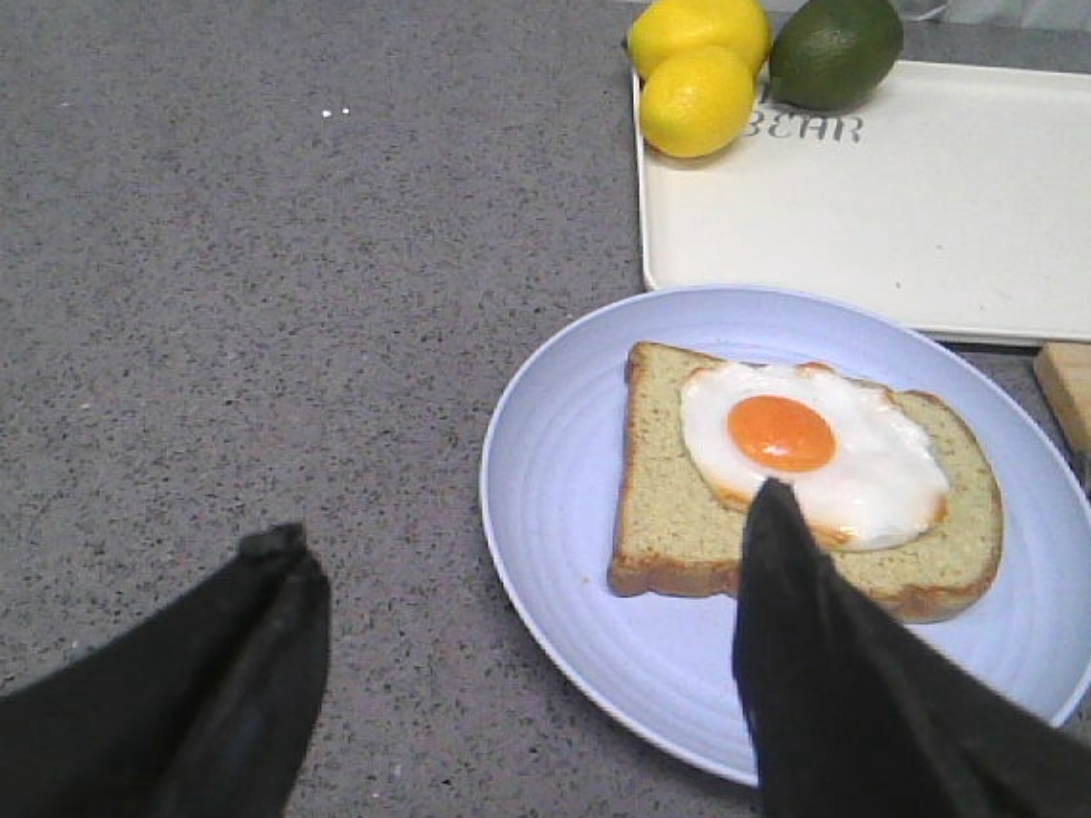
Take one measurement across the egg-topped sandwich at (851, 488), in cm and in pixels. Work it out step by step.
Real size: about 14.1 cm
Opposite edges: (625, 467), (1000, 502)
Size in the image = sqrt((1000 - 625)^2 + (502 - 467)^2) = 377 px
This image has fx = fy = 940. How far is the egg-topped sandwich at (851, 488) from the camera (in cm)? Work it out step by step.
Distance = focal length * real size / size in the image = 940 * 14.1 / 377 = 35.2 cm
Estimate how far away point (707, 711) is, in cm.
31.1
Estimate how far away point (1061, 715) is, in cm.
29.2
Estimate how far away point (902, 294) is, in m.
0.471
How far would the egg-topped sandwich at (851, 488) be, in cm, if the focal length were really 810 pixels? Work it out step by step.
Distance = focal length * real size / size in the image = 810 * 14.1 / 377 = 30.3 cm
